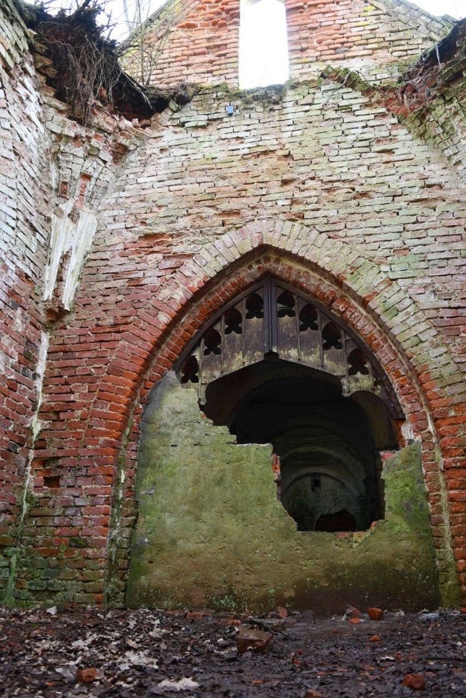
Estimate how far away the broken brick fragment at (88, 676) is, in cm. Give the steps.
Opposite edges: (76, 675), (98, 675)
Actual size ≈ 10.6 cm
Apparent size = 98 − 76 = 22 px
Focal length ≈ 520 px
Depth = focal length × actual size / apparent size = 520 × 10.6 / 22 = 250.5 cm
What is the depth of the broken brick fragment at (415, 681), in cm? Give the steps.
Opposite edges: (402, 682), (425, 682)
Actual size ≈ 10.5 cm
Apparent size = 425 − 402 = 23 px
Depth = focal length × actual size / apparent size = 520 × 10.5 / 23 = 237.4 cm
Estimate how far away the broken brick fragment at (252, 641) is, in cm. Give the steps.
Opposite edges: (236, 640), (272, 639)
Actual size ≈ 21.6 cm
Apparent size = √((272 − 236)² + (640 − 639)²) = 36 px
Depth = focal length × actual size / apparent size = 520 × 21.6 / 36 = 312.0 cm
